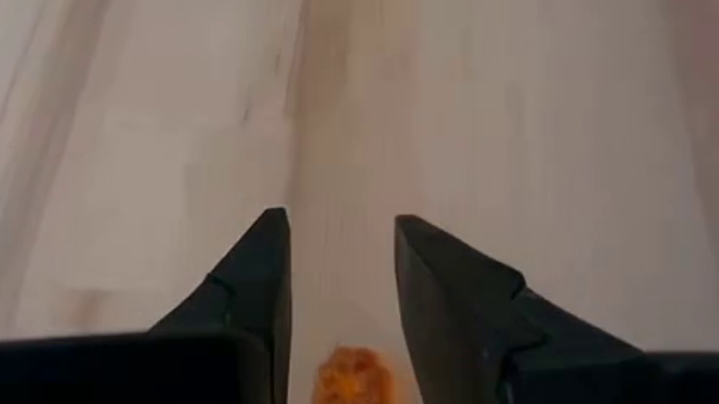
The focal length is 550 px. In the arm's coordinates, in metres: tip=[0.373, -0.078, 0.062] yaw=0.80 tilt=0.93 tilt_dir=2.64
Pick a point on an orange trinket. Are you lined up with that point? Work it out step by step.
Orange trinket: at (351, 391)
Where the gripper would land if lowered vertically: (431, 317)
Gap right in the picture ~ -0.023 m
Gap up in the picture ~ -0.019 m
Picture right, in the arm's axes = (cos(yaw), sin(yaw)) = (cos(0.80), sin(0.80)) = (0.697, 0.717)
Picture up, in the arm's axes = (-sin(yaw), cos(yaw)) = (-0.717, 0.697)
Move = gap right * picture right + gap up * picture up = -0.023 * (0.697, 0.717) + (-0.019) * (-0.717, 0.697) = (-0.002, -0.030) m
Target = tip + move = (0.373, -0.078) + (-0.002, -0.030) = (0.371, -0.108) m
Length of the move = sqrt((-0.002)**2 + (-0.030)**2) = 0.030 m
Lined up (within 0.02 m)? 0.030 >= 0.02, so no
